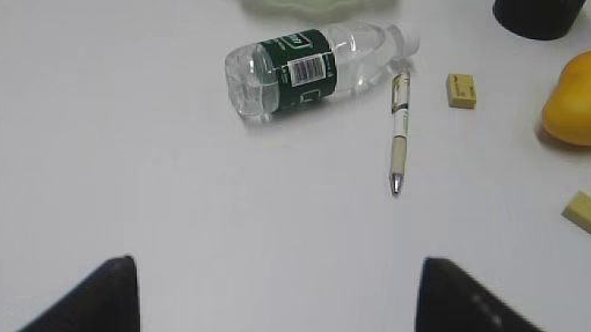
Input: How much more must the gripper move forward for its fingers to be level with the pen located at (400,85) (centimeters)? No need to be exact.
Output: Roughly 39 centimeters ahead of the tips.
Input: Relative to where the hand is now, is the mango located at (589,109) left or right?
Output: For the mango located at (589,109), it's right.
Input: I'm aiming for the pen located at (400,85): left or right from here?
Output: Confirmed: right.
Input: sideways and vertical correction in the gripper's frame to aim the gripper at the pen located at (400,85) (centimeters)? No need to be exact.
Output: The alignment correction needed for the pen located at (400,85) in the tool frame is 12 centimeters right and 6 centimeters down.
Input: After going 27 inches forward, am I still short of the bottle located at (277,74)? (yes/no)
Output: No.
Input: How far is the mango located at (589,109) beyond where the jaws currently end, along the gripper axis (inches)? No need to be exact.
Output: 13 inches.
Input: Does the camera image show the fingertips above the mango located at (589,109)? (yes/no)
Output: No.
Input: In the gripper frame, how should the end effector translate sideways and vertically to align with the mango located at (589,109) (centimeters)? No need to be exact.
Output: Move the gripper 24 centimeters right and 6 centimeters down.
